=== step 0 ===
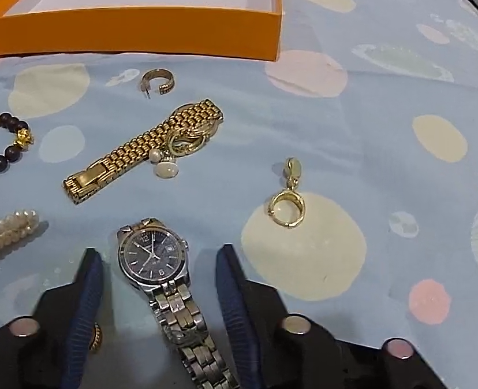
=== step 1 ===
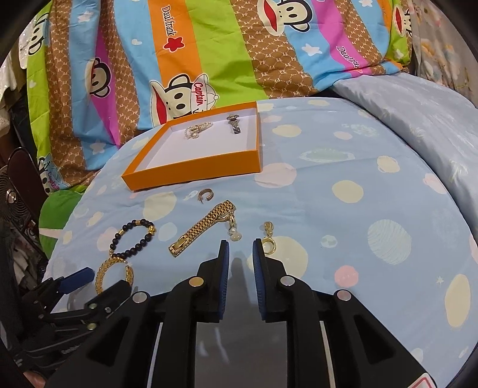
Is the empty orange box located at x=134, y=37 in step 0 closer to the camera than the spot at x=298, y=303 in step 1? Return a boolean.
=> False
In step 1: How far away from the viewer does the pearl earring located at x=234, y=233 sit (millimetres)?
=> 171 millimeters
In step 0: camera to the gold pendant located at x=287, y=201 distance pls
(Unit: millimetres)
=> 148 millimeters
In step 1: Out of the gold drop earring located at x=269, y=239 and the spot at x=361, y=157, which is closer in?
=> The gold drop earring located at x=269, y=239
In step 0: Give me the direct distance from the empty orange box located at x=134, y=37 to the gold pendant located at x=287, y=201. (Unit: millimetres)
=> 134 millimeters
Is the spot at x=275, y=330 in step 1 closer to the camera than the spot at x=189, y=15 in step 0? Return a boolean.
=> True
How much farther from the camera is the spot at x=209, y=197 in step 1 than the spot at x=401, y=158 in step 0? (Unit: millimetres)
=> 45 millimeters
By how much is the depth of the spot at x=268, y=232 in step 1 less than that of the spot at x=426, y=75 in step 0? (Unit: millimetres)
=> 45 millimeters
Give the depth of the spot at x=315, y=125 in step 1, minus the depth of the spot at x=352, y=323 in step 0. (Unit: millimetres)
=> 161 millimeters
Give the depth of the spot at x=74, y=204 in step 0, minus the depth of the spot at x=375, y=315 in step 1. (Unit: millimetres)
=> 53 millimeters
